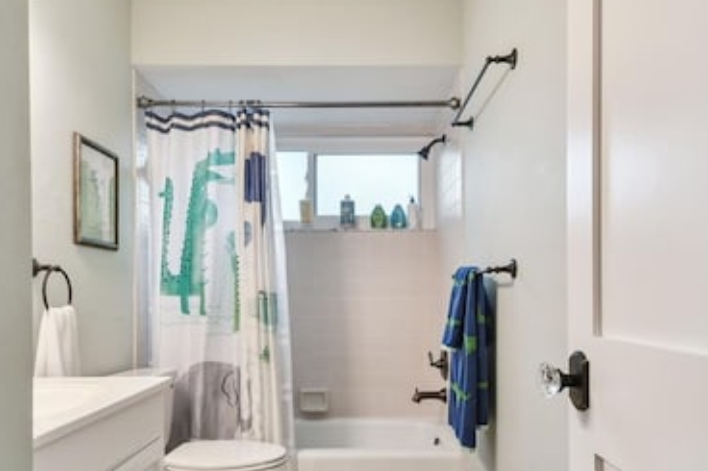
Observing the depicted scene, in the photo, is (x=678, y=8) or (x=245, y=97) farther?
(x=245, y=97)

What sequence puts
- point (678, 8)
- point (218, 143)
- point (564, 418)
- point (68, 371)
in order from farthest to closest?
point (218, 143), point (68, 371), point (564, 418), point (678, 8)

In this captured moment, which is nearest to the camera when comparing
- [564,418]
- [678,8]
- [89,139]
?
[678,8]

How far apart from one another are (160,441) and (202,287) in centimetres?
86

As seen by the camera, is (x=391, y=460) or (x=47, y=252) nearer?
(x=47, y=252)

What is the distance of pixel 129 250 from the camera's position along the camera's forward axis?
2322 millimetres

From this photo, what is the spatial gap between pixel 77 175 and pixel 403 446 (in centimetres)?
218

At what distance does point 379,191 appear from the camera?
3.31m

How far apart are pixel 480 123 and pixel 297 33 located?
38.1 inches

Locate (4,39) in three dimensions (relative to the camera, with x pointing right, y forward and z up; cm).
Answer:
(-40, 63, 22)

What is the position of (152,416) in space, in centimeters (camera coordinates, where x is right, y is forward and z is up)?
(-64, 159, -58)

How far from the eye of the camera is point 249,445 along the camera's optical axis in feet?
6.98

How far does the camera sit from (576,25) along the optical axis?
2.74 feet

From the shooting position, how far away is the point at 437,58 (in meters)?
2.47

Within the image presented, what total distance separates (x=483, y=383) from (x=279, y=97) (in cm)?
183

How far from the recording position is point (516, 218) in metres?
1.60

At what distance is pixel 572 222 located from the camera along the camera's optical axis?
2.68 feet

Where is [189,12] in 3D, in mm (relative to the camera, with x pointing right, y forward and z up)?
(-749, 2500, 1000)

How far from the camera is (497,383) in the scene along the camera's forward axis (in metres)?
1.84

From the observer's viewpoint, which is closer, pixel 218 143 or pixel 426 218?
pixel 218 143

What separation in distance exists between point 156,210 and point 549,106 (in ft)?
5.89

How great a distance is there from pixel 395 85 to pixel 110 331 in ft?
5.80

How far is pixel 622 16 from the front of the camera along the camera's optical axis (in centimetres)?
70
